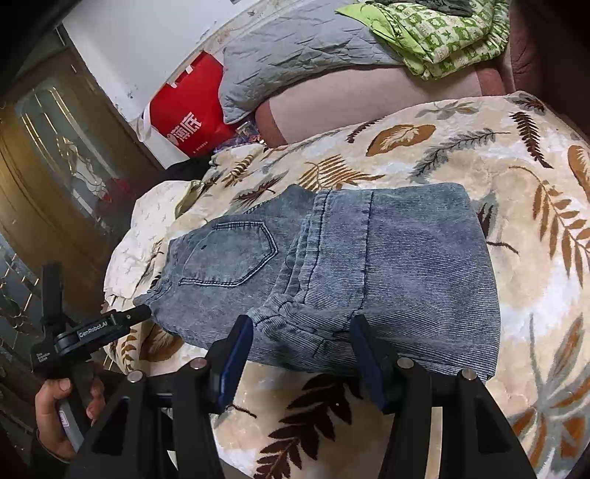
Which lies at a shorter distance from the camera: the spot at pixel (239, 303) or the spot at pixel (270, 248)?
The spot at pixel (239, 303).
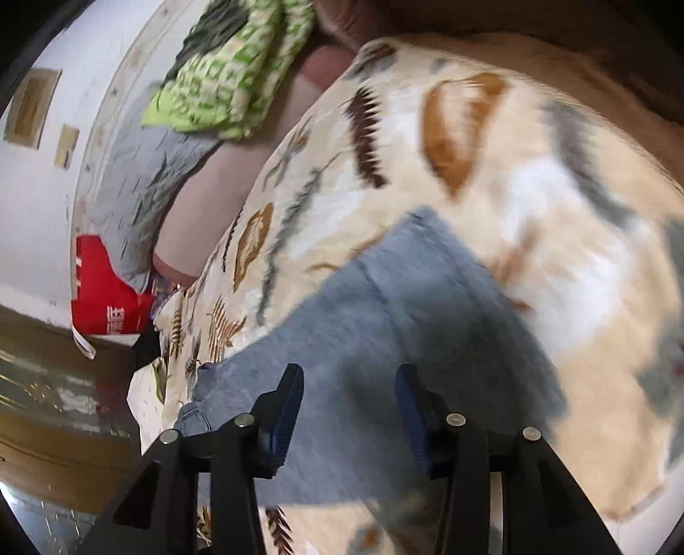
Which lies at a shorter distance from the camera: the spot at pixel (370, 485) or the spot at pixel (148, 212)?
The spot at pixel (370, 485).
